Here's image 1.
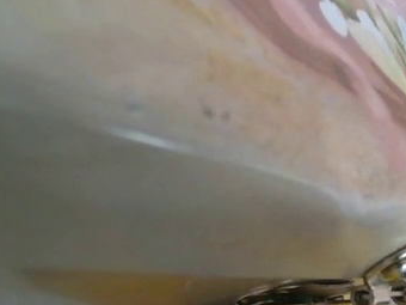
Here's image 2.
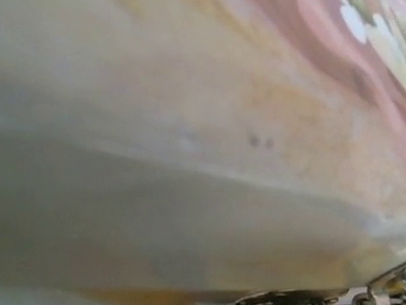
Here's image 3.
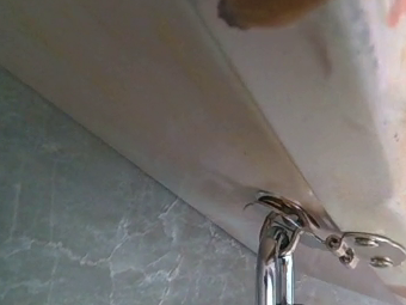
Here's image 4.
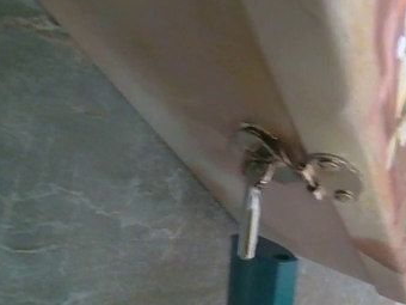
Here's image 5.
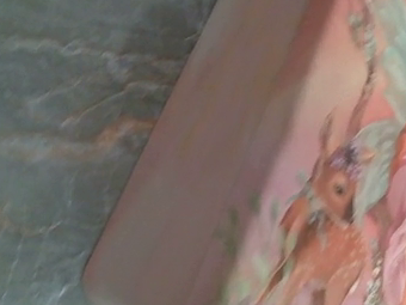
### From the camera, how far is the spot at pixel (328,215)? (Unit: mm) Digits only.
146

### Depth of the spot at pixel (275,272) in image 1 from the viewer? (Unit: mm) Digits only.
69

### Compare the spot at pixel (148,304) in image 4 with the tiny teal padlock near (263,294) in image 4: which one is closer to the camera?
tiny teal padlock near (263,294) in image 4

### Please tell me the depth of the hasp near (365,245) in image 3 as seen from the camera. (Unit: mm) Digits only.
100

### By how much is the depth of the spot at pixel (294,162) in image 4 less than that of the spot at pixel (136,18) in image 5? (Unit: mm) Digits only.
90

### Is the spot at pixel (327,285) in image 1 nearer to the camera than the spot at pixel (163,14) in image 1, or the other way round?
spot at pixel (163,14) in image 1

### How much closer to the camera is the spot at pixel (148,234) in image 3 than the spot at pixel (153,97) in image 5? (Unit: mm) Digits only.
55

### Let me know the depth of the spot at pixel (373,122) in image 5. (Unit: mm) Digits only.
161

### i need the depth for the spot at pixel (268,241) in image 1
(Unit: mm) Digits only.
61

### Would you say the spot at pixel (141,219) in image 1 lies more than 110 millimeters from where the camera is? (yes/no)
No

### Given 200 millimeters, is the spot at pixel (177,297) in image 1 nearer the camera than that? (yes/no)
Yes

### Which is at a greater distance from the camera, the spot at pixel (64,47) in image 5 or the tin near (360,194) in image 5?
spot at pixel (64,47) in image 5

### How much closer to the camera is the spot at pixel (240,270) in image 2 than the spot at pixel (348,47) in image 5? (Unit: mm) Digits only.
87

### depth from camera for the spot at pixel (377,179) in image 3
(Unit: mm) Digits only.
74

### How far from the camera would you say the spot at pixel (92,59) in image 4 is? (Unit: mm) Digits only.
142

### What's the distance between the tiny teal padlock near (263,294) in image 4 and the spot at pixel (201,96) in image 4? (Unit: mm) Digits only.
55

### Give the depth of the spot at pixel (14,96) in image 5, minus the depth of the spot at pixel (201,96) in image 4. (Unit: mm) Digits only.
53

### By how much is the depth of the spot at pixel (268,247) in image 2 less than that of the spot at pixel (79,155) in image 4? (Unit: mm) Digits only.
84

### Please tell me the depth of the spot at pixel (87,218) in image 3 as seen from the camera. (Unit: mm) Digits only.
134

